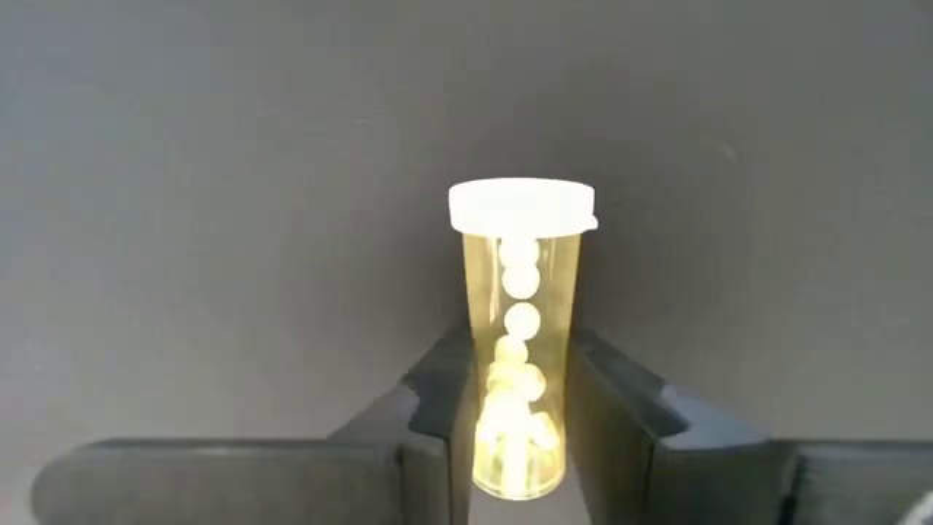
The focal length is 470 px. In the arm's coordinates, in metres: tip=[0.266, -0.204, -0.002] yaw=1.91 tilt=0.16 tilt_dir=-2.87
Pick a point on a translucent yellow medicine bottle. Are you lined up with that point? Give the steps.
Translucent yellow medicine bottle: at (518, 371)
Where the gripper would land: (513, 349)
Gap right in the image ≈ -0.001 m
Gap up in the image ≈ 0.003 m
Image right, in the arm's axes = (cos(yaw), sin(yaw)) = (cos(1.91), sin(1.91)) = (-0.333, 0.943)
Image up, in the arm's axes = (-sin(yaw), cos(yaw)) = (-0.943, -0.333)
Move = gap right · image right + gap up · image up = -0.001 · (-0.333, 0.943) + 0.003 · (-0.943, -0.333) = (-0.002, -0.002) m
Target = tip + move = (0.266, -0.204) + (-0.002, -0.002) = (0.264, -0.206) m
Length of the move = √((-0.002)² + (-0.002)²) = 0.003 m
Lined up (within 0.02 m)? 0.003 < 0.02, so yes
